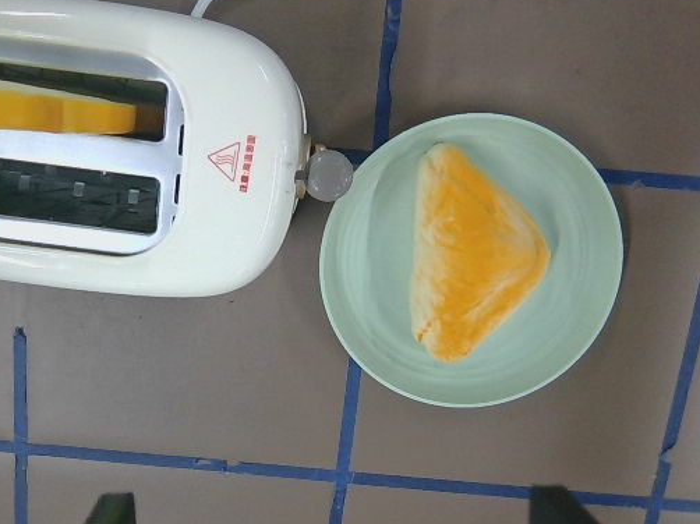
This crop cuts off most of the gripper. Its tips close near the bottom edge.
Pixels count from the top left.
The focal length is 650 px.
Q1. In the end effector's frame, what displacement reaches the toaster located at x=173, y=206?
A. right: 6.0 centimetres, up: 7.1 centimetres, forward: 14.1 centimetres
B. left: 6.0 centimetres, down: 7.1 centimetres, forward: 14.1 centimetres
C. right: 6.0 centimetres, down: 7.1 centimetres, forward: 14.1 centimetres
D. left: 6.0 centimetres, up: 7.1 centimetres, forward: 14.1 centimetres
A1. D.

